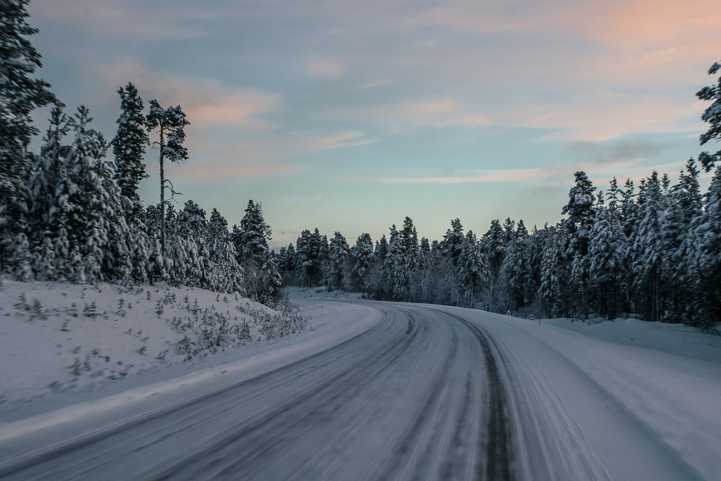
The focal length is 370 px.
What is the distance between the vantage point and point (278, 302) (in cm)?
4125

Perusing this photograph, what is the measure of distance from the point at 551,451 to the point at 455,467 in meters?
1.20

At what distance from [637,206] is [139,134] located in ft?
146

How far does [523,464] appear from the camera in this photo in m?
3.70

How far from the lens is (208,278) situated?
870 inches

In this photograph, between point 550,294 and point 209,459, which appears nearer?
point 209,459

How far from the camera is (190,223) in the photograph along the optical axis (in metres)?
26.5

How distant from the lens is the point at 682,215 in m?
29.1

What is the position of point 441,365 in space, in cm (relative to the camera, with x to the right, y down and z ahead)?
(180, 277, 832)

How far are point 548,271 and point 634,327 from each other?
30.2 meters

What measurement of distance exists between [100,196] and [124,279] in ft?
11.0

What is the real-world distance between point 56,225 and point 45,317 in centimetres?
556

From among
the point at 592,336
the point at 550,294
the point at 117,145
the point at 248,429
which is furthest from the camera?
the point at 550,294

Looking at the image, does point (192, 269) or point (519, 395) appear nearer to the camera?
point (519, 395)

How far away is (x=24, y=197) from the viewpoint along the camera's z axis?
13203 mm

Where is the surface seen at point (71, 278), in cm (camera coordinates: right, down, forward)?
(-1004, 131, 1301)

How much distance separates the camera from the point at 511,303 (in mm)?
61562

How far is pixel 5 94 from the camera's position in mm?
12219

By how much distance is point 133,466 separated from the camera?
354cm

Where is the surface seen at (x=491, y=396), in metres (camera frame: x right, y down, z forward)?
(2.10, 2.49, 5.98)

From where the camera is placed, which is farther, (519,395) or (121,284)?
(121,284)

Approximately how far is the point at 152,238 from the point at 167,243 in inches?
85.6

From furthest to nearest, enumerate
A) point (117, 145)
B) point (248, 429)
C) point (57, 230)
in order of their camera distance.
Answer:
point (117, 145), point (57, 230), point (248, 429)
